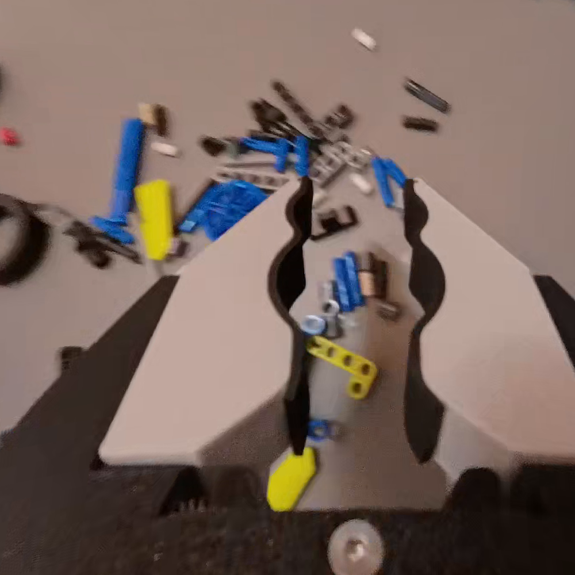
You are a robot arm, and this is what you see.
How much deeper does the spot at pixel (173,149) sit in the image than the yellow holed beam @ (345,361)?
3.6 cm.

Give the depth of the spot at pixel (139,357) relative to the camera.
8.4 cm.

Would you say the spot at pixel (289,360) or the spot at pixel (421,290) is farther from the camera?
The spot at pixel (421,290).

